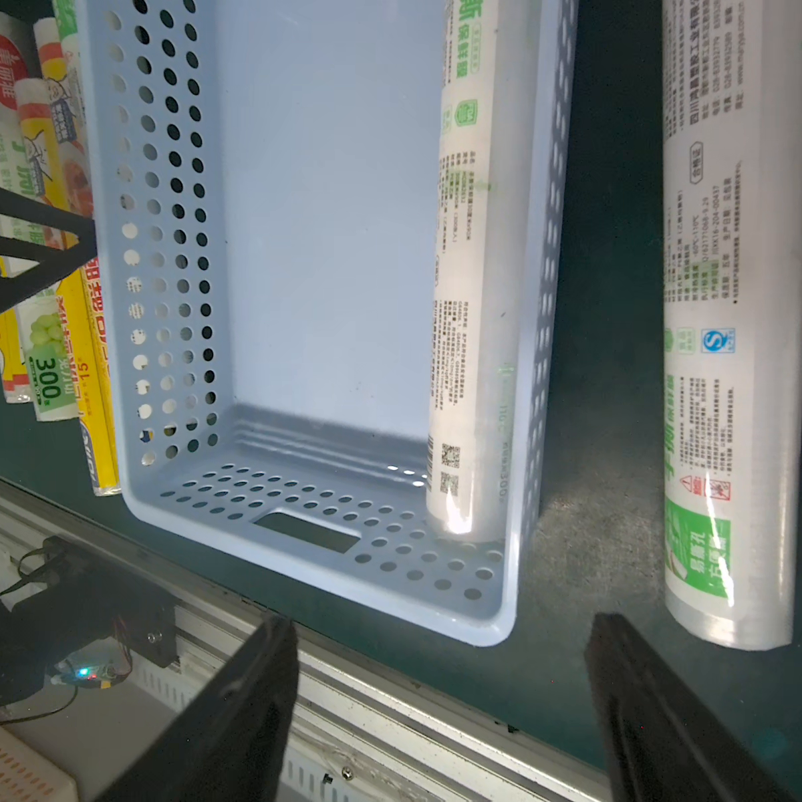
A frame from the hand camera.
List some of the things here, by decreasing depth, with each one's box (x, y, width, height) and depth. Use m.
1. plastic wrap roll: [13, 78, 72, 342]; 0.366 m
2. blue plastic basket: [78, 0, 499, 645]; 0.298 m
3. plastic wrap roll: [427, 0, 113, 541]; 0.190 m

